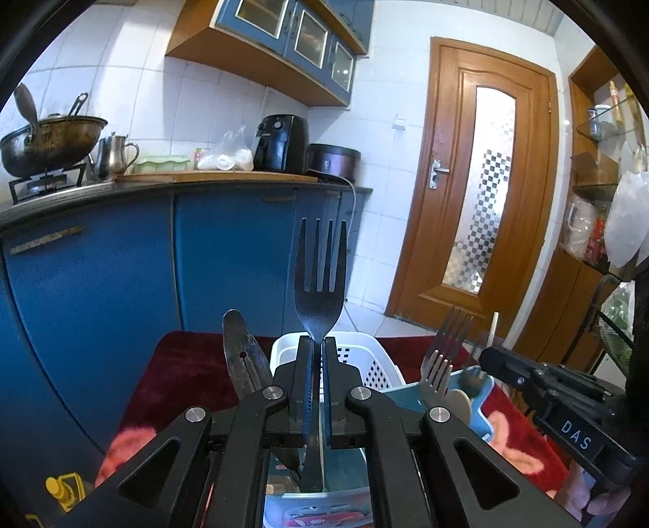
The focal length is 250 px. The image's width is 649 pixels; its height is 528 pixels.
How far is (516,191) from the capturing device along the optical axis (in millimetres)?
1045

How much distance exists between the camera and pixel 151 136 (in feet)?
2.26

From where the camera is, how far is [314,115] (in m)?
1.47

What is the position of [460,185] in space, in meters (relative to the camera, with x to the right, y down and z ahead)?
(0.811, -0.530, 1.206)

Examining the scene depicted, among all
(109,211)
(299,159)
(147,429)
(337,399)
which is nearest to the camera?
(337,399)

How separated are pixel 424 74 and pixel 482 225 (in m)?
1.01

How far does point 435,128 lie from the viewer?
1.16 metres

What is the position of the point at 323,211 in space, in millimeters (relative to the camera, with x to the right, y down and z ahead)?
(19, -284, 1055)

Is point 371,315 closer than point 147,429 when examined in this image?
No

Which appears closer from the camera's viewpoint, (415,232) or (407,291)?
(415,232)

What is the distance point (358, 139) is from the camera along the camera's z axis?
140.0cm

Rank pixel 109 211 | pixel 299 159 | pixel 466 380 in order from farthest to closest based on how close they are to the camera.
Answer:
pixel 299 159
pixel 109 211
pixel 466 380

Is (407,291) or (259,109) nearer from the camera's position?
(259,109)

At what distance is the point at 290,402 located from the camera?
3.01 inches

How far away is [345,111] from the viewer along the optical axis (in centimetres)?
136.5

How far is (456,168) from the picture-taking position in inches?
46.70

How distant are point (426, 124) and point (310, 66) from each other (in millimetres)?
743

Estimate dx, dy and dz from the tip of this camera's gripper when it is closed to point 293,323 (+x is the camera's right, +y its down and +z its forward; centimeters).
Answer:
(-12.0, 17.5, 99.7)

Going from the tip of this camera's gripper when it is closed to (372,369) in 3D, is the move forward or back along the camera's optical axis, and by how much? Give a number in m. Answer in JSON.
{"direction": "forward", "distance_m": 0.153}

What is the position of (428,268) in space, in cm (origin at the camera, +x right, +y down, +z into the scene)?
(67.4, -5.9, 144.7)

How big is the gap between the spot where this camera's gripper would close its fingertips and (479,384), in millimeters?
155

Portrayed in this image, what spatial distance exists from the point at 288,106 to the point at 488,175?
4.153 ft

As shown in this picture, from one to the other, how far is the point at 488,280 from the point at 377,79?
143.9 cm

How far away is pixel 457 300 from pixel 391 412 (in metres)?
1.59

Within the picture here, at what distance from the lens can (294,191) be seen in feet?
2.67

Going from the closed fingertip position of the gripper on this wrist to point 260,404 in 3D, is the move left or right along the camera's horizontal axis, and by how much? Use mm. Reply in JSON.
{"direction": "left", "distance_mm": 19}

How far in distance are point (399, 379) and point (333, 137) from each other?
1.60 m
